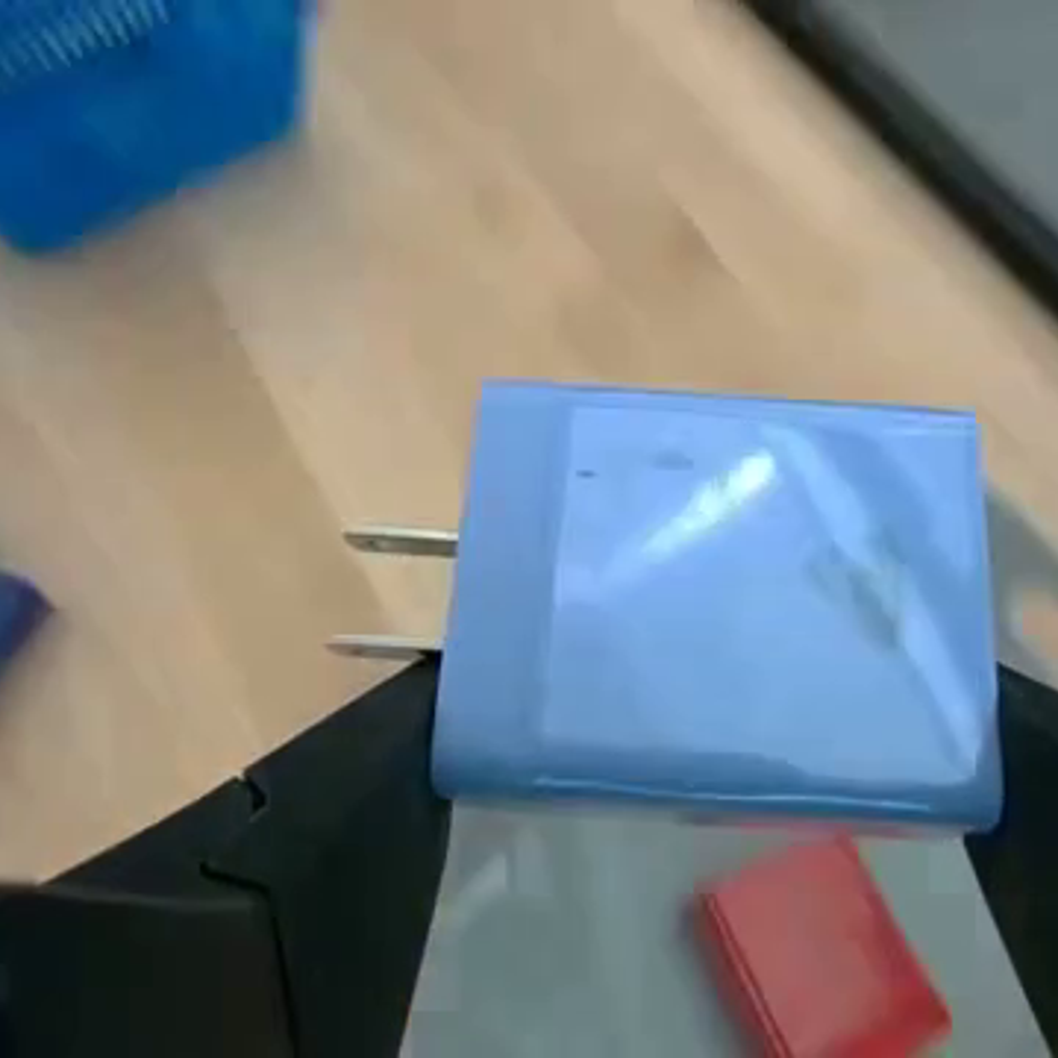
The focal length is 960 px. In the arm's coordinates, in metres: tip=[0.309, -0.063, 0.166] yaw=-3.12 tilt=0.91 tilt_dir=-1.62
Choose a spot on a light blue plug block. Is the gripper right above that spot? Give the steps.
Light blue plug block: pixel (721, 642)
Going straight down, the gripper lands at: (696, 695)
Gap right in the picture ≈ -0.001 m
Gap up in the picture ≈ -0.001 m
Picture right, in the arm's axes = (cos(yaw), sin(yaw)) = (cos(-3.12), sin(-3.12)) = (-1.000, -0.022)
Picture up, in the arm's axes = (-sin(yaw), cos(yaw)) = (0.022, -1.000)
Move = gap right × picture right + gap up × picture up = -0.001 × (-1.000, -0.022) + (-0.001) × (0.022, -1.000) = (0.001, 0.001) m
Goal = tip + move = (0.309, -0.063) + (0.001, 0.001) = (0.310, -0.062) m
Length of the move = √(0.001² + 0.001²) = 0.001 m
Lined up (within 0.02 m)? 0.001 < 0.02, so yes
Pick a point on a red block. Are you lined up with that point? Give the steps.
Red block: pixel (830, 994)
Going straight down, the gripper lands at: (696, 695)
Gap right in the picture ≈ 0.058 m
Gap up in the picture ≈ -0.015 m
Picture right, in the arm's axes = (cos(yaw), sin(yaw)) = (cos(-3.12), sin(-3.12)) = (-1.000, -0.022)
Picture up, in the arm's axes = (-sin(yaw), cos(yaw)) = (0.022, -1.000)
Move = gap right × picture right + gap up × picture up = 0.058 × (-1.000, -0.022) + (-0.015) × (0.022, -1.000) = (-0.058, 0.014) m
Goal = tip + move = (0.309, -0.063) + (-0.058, 0.014) = (0.251, -0.049) m
Length of the move = √((-0.058)² + 0.014²) = 0.060 m
Lined up (within 0.02 m)? 0.060 ≥ 0.02, so no
